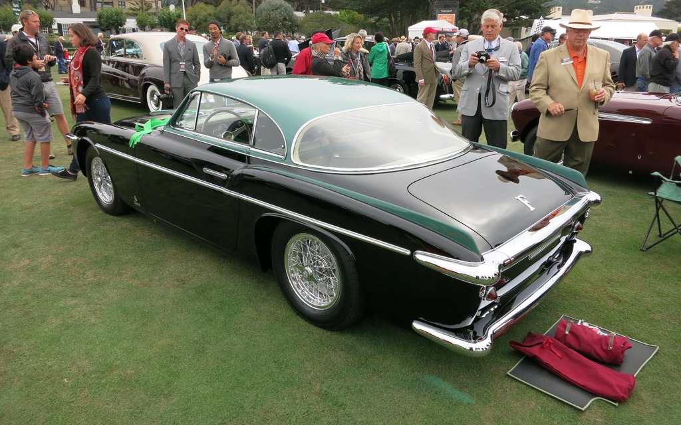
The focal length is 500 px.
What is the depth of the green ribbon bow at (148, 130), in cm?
435.2
